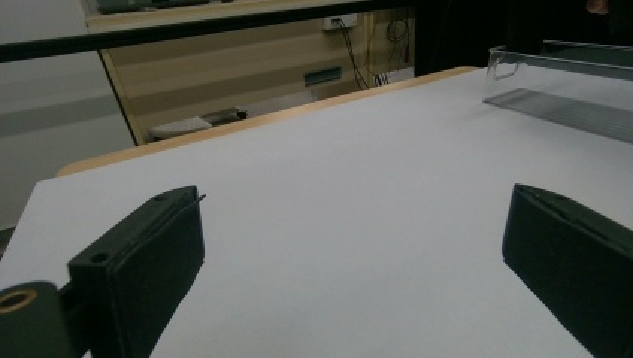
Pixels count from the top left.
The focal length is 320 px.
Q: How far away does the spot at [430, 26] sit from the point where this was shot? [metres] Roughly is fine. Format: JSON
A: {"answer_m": 1.44}
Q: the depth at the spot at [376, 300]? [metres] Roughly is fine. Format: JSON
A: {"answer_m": 0.19}
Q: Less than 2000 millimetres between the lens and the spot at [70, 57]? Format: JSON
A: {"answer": true}
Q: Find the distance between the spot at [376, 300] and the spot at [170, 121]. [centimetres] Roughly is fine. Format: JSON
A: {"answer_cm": 141}
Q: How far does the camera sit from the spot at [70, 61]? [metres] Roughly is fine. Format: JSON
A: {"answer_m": 1.13}
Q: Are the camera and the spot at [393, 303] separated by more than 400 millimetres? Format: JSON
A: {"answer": false}
